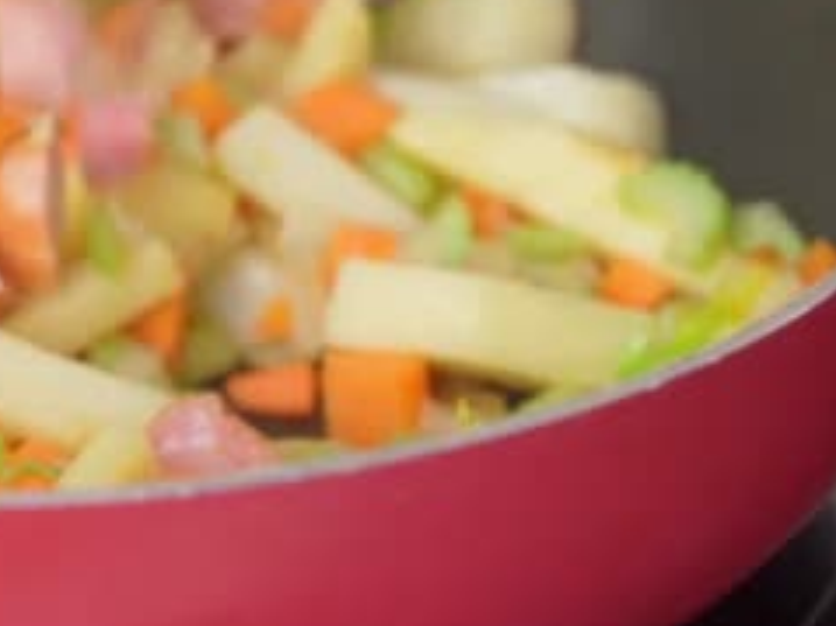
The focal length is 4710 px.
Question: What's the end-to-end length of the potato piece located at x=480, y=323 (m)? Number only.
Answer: 0.045

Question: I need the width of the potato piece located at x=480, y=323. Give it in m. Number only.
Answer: 0.014

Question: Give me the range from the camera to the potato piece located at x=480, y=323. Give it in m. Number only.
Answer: 0.666

